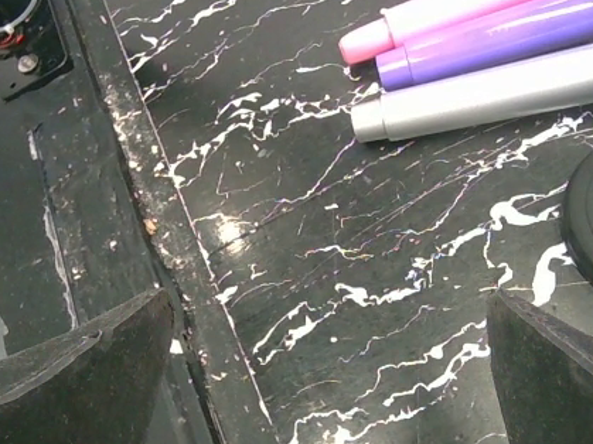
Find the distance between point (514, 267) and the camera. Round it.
0.31 m or so.
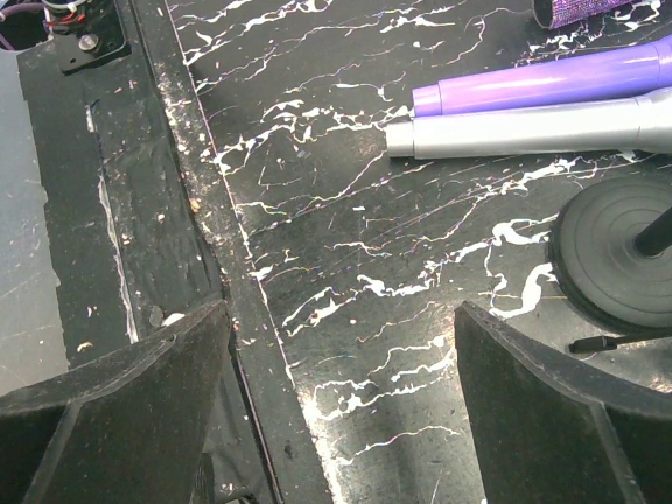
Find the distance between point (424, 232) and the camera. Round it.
0.33 m or so.
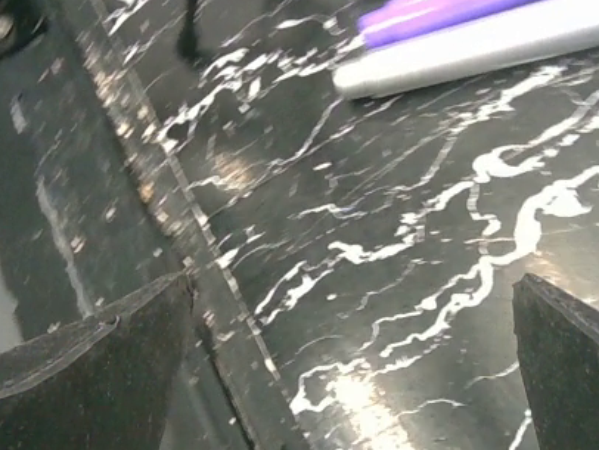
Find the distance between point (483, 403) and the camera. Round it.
0.31 m or so.
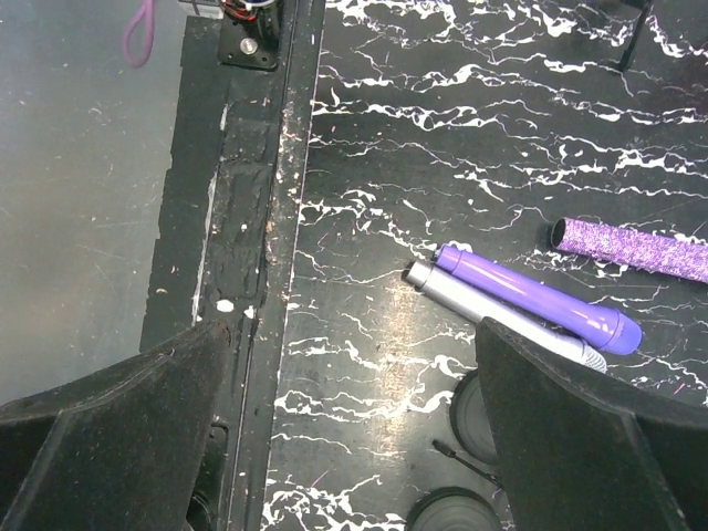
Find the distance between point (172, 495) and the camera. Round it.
0.10 m or so.
